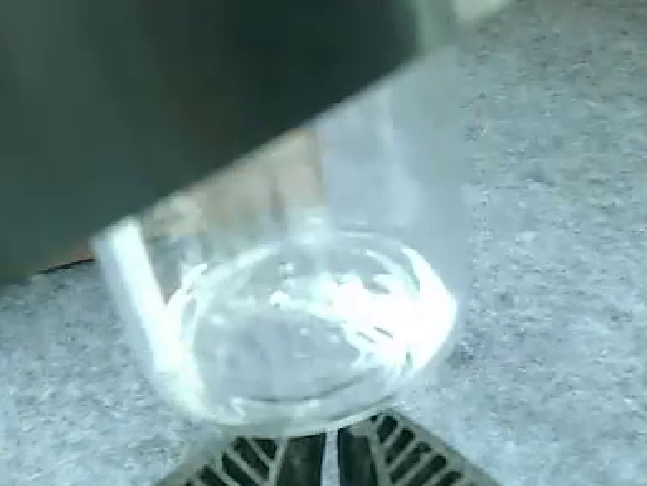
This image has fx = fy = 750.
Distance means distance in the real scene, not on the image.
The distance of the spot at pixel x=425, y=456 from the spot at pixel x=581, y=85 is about 26.2 centimetres.
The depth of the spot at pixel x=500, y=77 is 34.0 centimetres.
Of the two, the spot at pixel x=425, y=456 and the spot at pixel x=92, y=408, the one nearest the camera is the spot at pixel x=425, y=456.
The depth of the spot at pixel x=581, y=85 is 32.6 centimetres.
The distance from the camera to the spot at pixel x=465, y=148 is 30.8 centimetres.
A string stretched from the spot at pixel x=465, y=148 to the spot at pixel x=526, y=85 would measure 5.2 centimetres.
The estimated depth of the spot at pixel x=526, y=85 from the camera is 33.3 centimetres.
